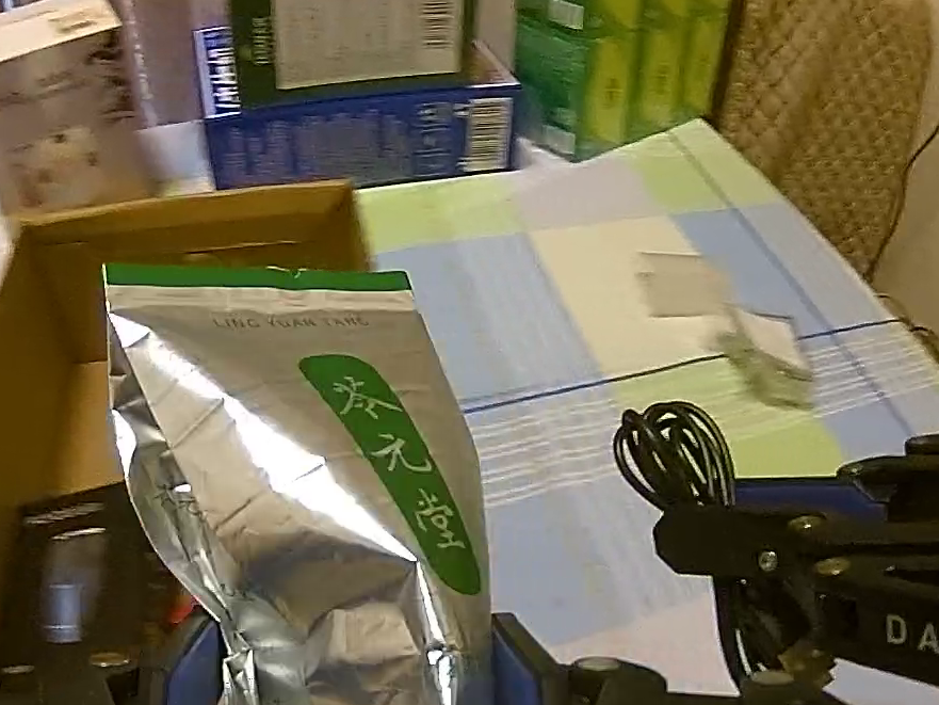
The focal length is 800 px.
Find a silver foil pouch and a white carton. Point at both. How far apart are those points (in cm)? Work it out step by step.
Silver foil pouch: at (298, 459), depth: about 14.3 cm
White carton: at (44, 83), depth: about 54.1 cm
Difference across the image: about 36.1 cm
Depth difference = 54.1 - 14.3 = 39.8 cm
Total distance = sqrt(difference across the image^2 + depth difference^2) = sqrt(36.1^2 + 39.8^2) = 53.7 cm
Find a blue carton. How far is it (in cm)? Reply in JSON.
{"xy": [422, 131], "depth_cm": 65.3}
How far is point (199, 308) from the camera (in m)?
0.16
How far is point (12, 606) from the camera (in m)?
0.36
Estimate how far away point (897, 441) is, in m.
0.49
